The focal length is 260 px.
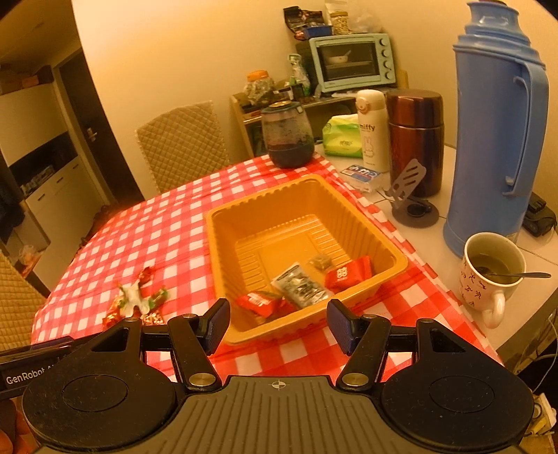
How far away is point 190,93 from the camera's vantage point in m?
1.234

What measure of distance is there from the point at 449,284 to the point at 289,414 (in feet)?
1.110

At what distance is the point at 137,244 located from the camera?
0.557m

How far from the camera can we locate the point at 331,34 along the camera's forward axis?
93.9 cm

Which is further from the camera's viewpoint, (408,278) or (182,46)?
(182,46)

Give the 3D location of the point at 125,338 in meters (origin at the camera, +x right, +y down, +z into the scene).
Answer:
(-0.053, 0.034, 0.075)

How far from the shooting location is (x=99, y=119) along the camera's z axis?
2.343 metres

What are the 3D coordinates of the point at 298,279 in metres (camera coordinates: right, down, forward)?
(0.026, 0.049, 0.338)

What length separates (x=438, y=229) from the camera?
37.6 centimetres

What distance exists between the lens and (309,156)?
25.43 inches

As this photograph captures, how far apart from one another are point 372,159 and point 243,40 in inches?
45.97

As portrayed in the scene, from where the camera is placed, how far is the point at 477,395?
41 millimetres

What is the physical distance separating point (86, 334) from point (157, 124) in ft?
3.576

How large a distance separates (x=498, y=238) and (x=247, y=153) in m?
1.444

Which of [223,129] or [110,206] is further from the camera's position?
[110,206]

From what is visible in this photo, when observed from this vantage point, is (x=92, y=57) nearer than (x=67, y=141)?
Yes

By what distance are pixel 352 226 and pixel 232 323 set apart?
209mm

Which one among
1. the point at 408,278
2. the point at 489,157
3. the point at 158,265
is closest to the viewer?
the point at 489,157

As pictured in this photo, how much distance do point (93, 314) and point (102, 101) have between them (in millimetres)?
1372

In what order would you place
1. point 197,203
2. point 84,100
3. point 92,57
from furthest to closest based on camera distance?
point 84,100, point 92,57, point 197,203

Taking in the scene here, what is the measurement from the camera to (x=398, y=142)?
0.416 meters

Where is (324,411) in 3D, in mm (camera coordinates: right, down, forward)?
(10, 36, 47)

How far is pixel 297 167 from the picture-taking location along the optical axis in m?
0.648
